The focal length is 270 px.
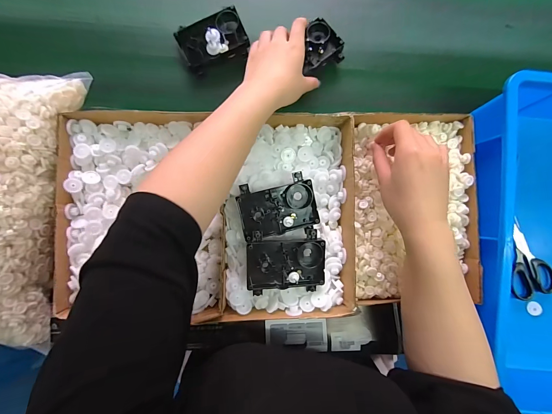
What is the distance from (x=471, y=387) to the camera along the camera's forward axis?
27.9cm

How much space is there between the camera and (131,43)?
1.347ft

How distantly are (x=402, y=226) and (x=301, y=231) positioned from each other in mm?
131

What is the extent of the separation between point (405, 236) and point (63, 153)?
16.85 inches

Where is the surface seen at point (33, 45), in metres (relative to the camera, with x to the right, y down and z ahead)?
(-0.339, -0.226, 0.381)

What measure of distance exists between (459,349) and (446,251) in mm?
103

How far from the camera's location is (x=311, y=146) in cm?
38.4

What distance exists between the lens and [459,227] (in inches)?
14.58

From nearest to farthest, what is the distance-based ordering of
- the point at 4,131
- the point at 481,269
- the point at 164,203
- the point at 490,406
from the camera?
the point at 164,203 < the point at 490,406 < the point at 4,131 < the point at 481,269

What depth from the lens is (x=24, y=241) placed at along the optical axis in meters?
0.318

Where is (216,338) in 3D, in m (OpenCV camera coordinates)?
(-0.083, 0.183, 0.379)

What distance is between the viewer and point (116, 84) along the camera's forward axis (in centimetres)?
41.0

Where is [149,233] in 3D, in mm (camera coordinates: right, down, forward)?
(-108, 22, 232)

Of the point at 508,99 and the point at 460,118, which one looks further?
the point at 460,118

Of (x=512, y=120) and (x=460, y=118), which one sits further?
(x=460, y=118)

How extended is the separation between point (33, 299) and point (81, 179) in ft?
0.512

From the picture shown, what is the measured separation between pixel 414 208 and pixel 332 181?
0.123 metres

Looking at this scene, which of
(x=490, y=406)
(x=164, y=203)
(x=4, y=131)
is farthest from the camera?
(x=4, y=131)

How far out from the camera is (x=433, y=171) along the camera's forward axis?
291 mm

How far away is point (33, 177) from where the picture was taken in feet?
1.058

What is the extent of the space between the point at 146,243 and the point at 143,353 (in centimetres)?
8.8

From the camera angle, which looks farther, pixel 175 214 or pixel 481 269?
pixel 481 269

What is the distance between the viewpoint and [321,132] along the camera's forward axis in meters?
0.384
